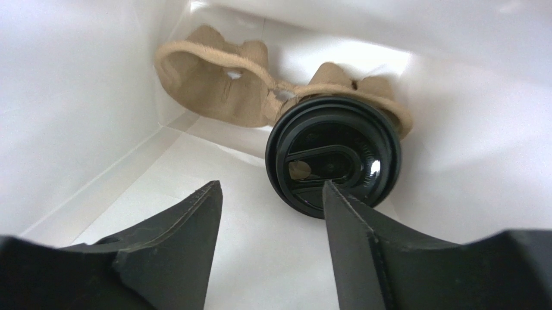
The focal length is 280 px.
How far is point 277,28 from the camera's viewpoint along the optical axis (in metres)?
0.264

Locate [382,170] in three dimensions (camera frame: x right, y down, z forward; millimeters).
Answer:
(79, 12, 198)

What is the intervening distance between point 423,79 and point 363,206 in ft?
0.717

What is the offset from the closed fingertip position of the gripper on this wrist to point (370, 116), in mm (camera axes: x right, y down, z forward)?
(68, -43, 41)

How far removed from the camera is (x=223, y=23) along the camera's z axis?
0.267 m

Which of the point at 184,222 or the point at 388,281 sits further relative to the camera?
the point at 184,222

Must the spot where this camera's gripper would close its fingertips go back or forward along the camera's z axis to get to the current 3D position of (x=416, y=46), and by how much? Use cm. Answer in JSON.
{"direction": "forward", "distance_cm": 10.6}

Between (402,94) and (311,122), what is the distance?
0.445 feet

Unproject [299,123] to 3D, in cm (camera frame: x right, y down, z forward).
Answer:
(1.9, -2.2, 19.9)

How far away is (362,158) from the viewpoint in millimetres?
199

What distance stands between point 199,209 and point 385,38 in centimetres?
23.9

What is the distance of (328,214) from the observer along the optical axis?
12.8 centimetres

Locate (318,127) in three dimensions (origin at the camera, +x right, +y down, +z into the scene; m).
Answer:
(0.032, -0.019, 0.197)

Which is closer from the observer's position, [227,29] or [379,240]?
[379,240]

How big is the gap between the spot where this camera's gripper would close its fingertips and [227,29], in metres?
0.188

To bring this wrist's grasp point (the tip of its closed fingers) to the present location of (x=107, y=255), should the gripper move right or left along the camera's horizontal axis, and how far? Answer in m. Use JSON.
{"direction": "left", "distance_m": 0.028}

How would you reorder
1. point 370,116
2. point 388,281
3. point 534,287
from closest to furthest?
point 534,287, point 388,281, point 370,116

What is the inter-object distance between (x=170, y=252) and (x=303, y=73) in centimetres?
23.7

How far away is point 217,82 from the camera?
0.289m

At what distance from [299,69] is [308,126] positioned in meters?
0.104

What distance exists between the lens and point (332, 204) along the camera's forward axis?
0.119 m

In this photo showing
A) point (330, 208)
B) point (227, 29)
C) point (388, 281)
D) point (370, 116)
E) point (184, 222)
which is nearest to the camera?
point (388, 281)

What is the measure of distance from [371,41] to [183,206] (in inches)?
9.30

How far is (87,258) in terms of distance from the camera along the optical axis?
45mm

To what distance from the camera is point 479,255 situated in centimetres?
3.9

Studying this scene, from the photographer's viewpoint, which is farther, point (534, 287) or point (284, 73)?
point (284, 73)

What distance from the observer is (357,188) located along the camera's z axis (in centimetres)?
20.8
